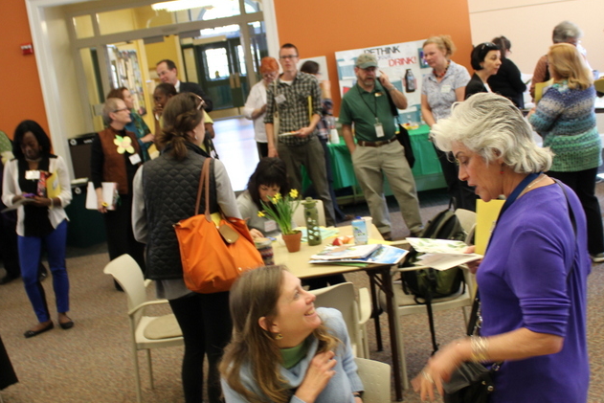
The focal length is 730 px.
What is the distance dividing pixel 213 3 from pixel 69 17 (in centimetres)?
209

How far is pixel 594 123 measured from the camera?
474cm

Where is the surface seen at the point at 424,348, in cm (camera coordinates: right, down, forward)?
(69, 83, 413)

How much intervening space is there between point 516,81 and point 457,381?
181 inches

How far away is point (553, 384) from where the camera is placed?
1720 millimetres

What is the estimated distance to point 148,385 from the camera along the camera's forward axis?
4.17 meters

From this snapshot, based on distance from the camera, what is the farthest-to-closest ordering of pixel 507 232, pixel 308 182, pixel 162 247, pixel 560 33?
pixel 308 182, pixel 560 33, pixel 162 247, pixel 507 232

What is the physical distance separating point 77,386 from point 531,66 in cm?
699

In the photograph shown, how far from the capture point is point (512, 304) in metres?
1.71

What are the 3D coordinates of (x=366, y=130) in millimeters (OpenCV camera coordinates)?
(501, -554, 5802)

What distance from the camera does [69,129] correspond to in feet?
29.6

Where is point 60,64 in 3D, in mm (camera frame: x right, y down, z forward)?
(-2927, -1658, 8884)

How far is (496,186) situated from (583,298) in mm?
333

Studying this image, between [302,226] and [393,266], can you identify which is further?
[302,226]

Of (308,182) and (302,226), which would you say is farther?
(308,182)

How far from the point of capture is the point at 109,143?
5455mm

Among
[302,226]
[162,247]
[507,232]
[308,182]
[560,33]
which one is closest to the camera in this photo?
[507,232]

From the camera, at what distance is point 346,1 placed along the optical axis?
27.3ft

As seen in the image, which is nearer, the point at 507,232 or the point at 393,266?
the point at 507,232

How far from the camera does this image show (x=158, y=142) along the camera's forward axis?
3.12 metres

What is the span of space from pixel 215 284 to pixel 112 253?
3044 millimetres

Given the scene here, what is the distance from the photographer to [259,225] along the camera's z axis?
4.08m

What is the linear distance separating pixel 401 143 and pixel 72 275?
336 cm
